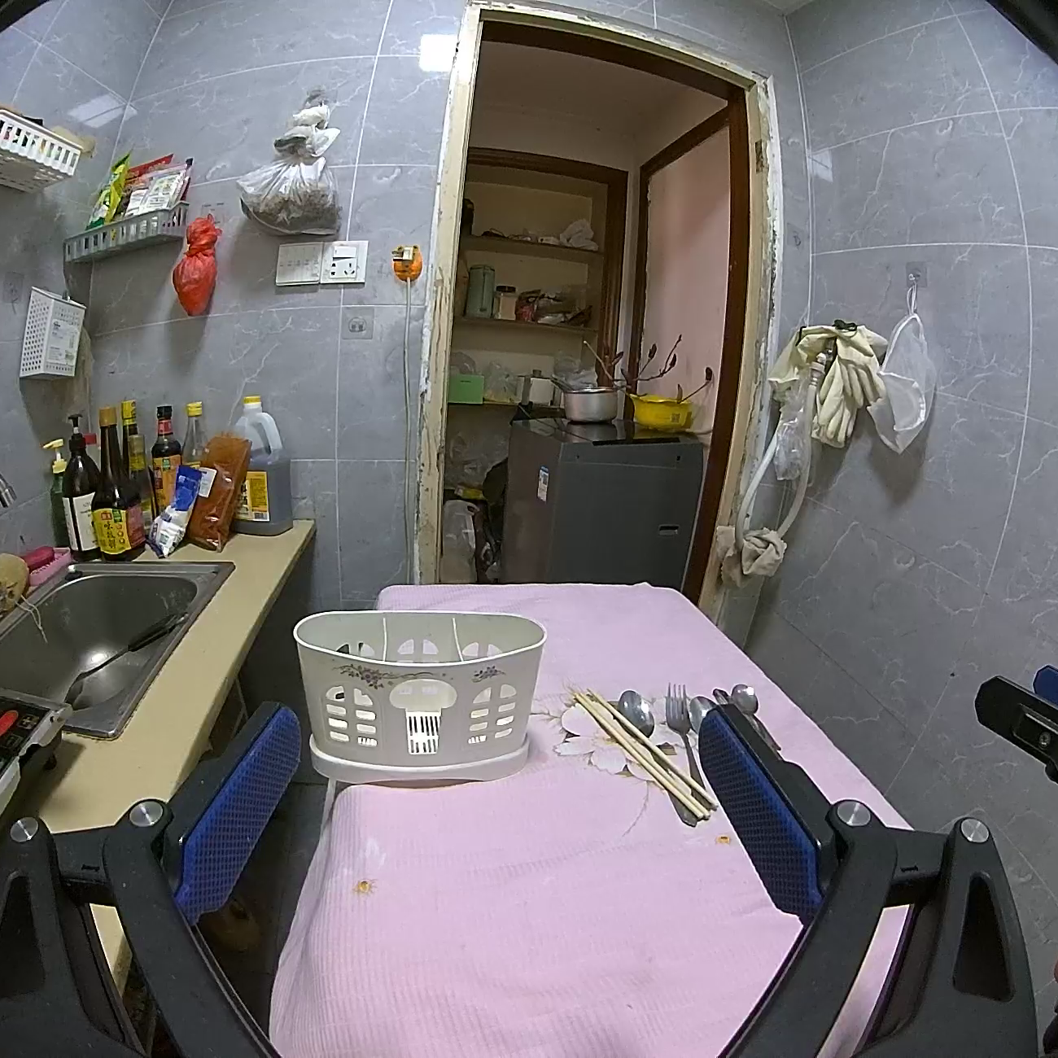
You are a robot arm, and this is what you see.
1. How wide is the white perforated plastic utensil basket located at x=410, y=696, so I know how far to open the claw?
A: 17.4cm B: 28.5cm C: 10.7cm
A
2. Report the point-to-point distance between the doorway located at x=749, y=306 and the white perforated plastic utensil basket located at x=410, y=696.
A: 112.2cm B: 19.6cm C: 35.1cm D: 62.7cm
A
